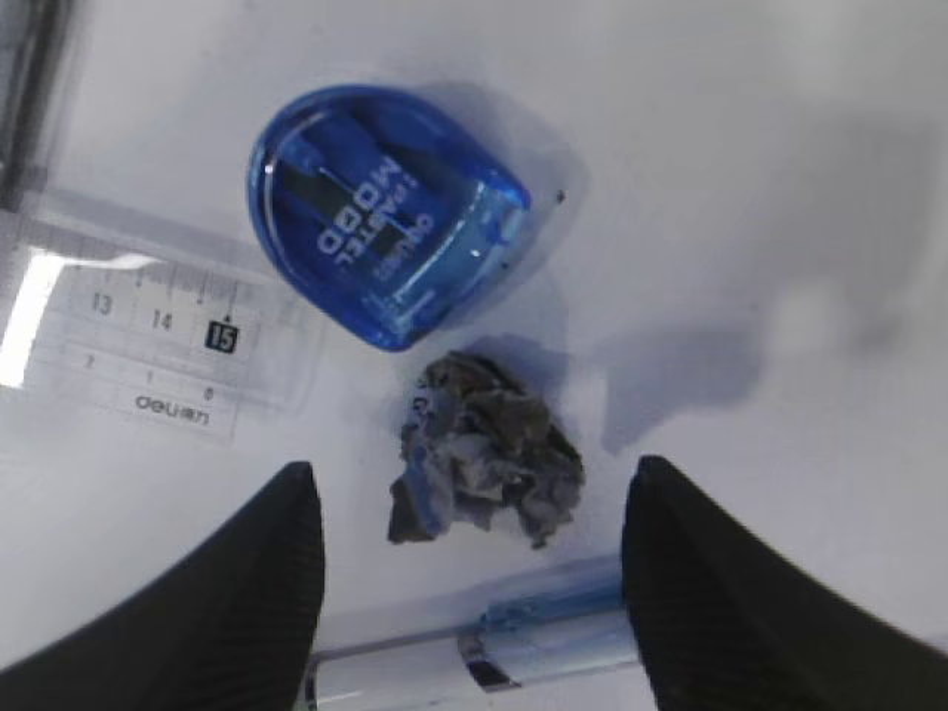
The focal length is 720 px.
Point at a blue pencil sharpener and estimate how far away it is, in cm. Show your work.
Pixel: (387, 215)
Edge pixels: (298, 292), (458, 124)
Size in the image = √((458 − 298)² + (292 − 124)²) = 232 px
Physical size ≈ 3.6 cm
Distance from the camera = focal length × physical size ÷ size in the image = 720 × 3.6 ÷ 232 = 11.2 cm
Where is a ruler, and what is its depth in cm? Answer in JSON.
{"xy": [135, 348], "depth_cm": 12.6}
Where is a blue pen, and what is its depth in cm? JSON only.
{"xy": [489, 658], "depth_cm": 14.4}
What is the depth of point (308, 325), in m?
0.134
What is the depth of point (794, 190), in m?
0.128
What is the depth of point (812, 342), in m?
0.135
